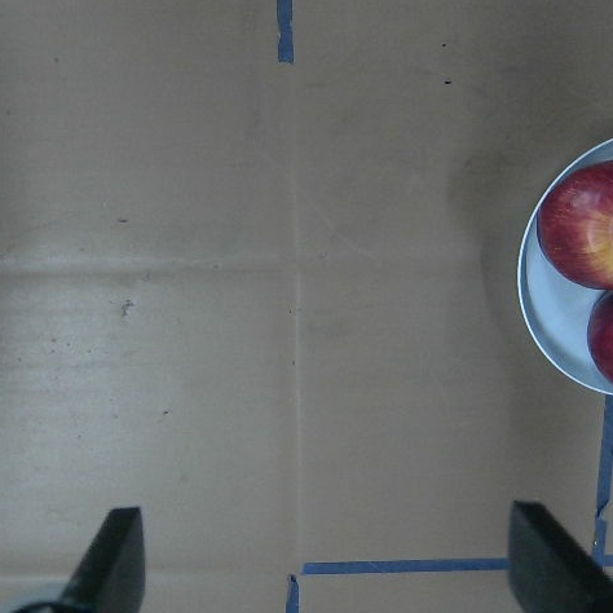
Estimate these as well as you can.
[request] How much do the fingers need to go left or right to get in line with the apple at 609,224?
A. 7 inches right
B. 7 inches left
[reply] A
[request] How much do the fingers need to go left or right to get in line with the plate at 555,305?
A. 7 inches left
B. 7 inches right
[reply] B
[request] How far forward must the end effector still travel before its fingertips come level with the plate?
A. 10 inches
B. 19 inches
[reply] A
[request] How far is the apple at 609,224 beyond where the jaws currently end, along the gripper axis?
A. 18 inches
B. 12 inches
C. 27 inches
D. 8 inches
[reply] D
